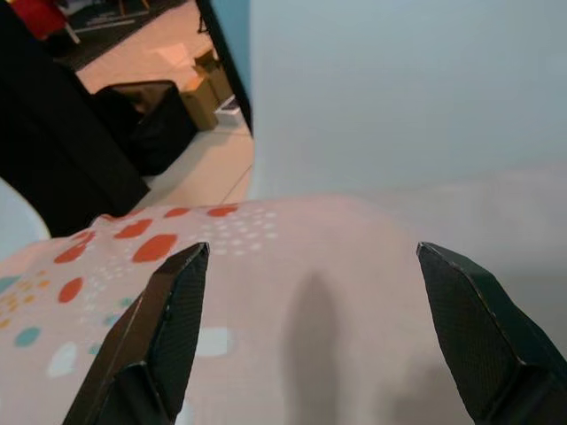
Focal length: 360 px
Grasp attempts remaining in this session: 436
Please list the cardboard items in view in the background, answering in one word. Boxes
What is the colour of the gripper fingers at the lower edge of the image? The gripper fingers are black.
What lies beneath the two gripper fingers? A spotted cloth
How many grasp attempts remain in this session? There are 436 grasp attempts remaining in this session.
For this image, is the patterned cloth at (266, 302) less than 10 in away from the camera? Yes or no? Yes
Which is at a greater distance from the camera, the spot at (225, 345) or the spot at (73, 251)? Reply in plain English. Of the pair the spot at (225, 345) and the spot at (73, 251), the one farther out is the spot at (73, 251).
